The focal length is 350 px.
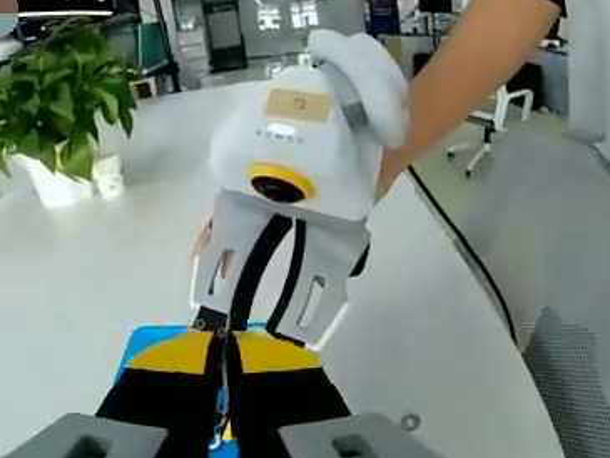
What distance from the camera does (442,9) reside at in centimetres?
397.7

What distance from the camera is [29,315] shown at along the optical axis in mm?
310

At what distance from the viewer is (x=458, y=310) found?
1.053ft

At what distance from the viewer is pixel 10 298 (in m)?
0.328

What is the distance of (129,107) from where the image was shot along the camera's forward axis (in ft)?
1.878

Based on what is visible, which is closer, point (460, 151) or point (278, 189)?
point (278, 189)

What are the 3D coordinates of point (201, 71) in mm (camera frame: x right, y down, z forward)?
(-1488, -2354, 4719)

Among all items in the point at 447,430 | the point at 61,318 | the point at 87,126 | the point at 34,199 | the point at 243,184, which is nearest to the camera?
the point at 243,184

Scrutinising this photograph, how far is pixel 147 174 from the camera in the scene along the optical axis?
668 millimetres

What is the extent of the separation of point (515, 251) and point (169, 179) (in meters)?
1.627

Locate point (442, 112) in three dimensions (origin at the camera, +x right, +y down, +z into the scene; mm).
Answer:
(106, -81, 241)

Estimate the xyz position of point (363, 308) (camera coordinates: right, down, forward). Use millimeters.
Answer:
(59, 78, 338)

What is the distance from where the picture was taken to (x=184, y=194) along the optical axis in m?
0.578

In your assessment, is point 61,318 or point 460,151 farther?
point 460,151

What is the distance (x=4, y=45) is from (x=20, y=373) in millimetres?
1384

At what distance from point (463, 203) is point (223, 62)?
4212 mm

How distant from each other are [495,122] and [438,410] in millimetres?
2035

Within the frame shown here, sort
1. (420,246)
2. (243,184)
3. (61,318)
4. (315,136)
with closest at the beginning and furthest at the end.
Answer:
(315,136) < (243,184) < (61,318) < (420,246)

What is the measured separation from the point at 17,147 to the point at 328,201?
52.2 cm

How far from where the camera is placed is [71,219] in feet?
1.676

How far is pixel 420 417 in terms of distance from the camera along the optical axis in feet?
0.761

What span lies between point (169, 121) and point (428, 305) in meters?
1.032
